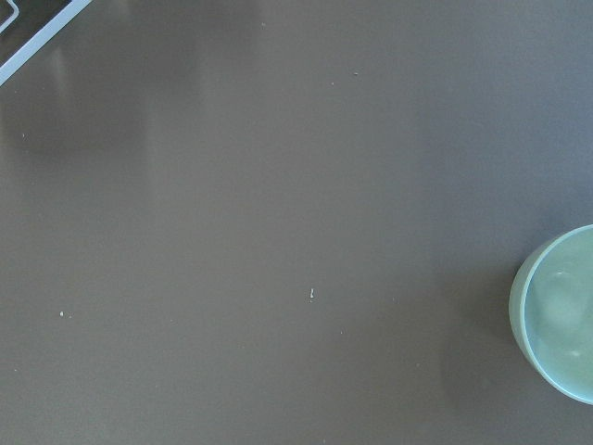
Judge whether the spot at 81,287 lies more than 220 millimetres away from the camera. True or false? True.
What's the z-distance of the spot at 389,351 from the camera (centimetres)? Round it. Around 37 centimetres.
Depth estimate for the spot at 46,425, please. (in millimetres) Estimated at 353 millimetres.
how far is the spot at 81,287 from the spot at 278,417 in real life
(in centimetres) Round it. Around 20 centimetres.
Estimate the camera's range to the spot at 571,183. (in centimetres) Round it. 38 centimetres, roughly.
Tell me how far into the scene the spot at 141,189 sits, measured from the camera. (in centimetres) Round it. Approximately 36 centimetres.
